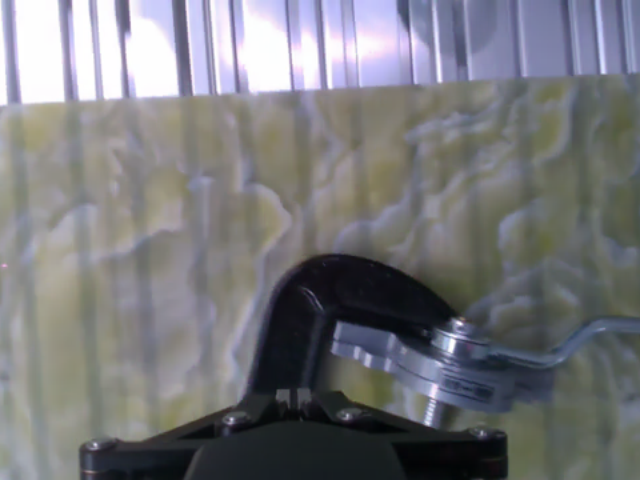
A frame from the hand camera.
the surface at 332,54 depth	42.4cm.
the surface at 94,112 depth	41.2cm.
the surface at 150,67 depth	41.6cm.
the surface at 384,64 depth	42.6cm.
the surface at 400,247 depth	42.4cm.
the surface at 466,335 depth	36.2cm.
